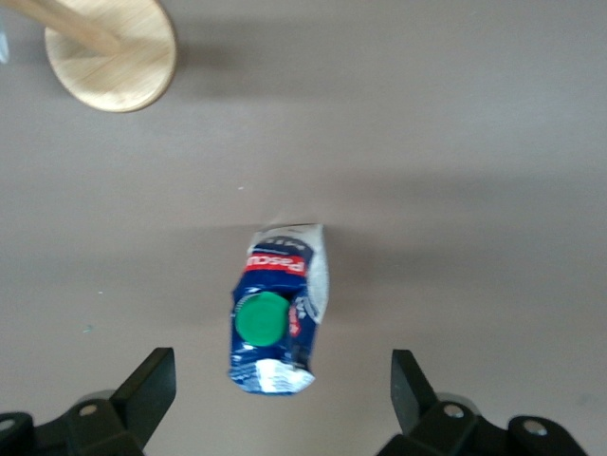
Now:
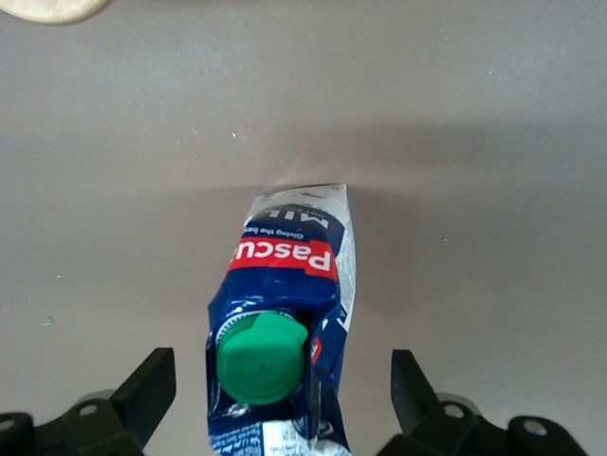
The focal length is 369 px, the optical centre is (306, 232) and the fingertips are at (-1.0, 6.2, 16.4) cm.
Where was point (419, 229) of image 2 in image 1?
[378, 258]
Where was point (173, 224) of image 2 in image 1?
[192, 252]
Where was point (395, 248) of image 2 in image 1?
[360, 272]
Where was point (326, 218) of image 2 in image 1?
[303, 245]
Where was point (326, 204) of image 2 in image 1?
[304, 236]
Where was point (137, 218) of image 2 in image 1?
[165, 247]
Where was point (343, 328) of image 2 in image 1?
[314, 320]
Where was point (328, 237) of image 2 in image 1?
[303, 255]
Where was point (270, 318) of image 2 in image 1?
[267, 295]
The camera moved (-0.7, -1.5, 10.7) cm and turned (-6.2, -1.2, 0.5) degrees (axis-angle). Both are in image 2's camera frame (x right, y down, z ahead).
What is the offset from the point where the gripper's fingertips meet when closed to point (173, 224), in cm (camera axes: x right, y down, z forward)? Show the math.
Same point in image 1: (192, 252)
Lens distortion: small
With the camera's turn undone = (192, 252) rotated by (6.2, 1.2, -0.5) degrees = (200, 213)
Parallax in x = 200 − 173 = 27 px
Pixels from centre = 200 − 306 = -106 px
Depth = (focal length × move right − pixels from centre × move ahead) / parallax = (369 × (-0.7) − (-106) × 10.7) / 27 = (-258.3 − (-1134.2)) / 27 = 875.9 / 27 = 32.4 cm
Right of the camera = (x − centre x) × depth / focal length = (173 − 306) × 32.4 / 369 = -11.7 cm
Down from the camera = (y − centre y) × depth / focal length = (224 − 232) × 32.4 / 369 = -0.7 cm
From the fingertips = (right, down, depth) − fingertips = (-11.7, -0.7, 32.4) − (-1.0, 6.2, 16.4) = (-10.7, -6.9, 16.0) cm
Would the fingertips close on that exact spot? no
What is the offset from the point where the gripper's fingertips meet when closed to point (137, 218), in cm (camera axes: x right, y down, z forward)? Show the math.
Same point in image 1: (165, 247)
Lens distortion: small
With the camera's turn undone = (165, 247) rotated by (6.2, 1.2, -0.5) degrees = (174, 208)
Parallax in x = 174 − 137 = 37 px
Pixels from centre = 174 − 306 = -132 px
Depth = (focal length × move right − pixels from centre × move ahead) / parallax = (369 × (-0.7) − (-132) × 10.7) / 37 = (-258.3 − (-1412.4)) / 37 = 1154.1 / 37 = 31.2 cm
Right of the camera = (x − centre x) × depth / focal length = (137 − 306) × 31.2 / 369 = -14.3 cm
Down from the camera = (y − centre y) × depth / focal length = (218 − 232) × 31.2 / 369 = -1.2 cm
From the fingertips = (right, down, depth) − fingertips = (-14.3, -1.2, 31.2) − (-1.0, 6.2, 16.4) = (-13.3, -7.4, 14.8) cm
Would the fingertips close on that exact spot? no
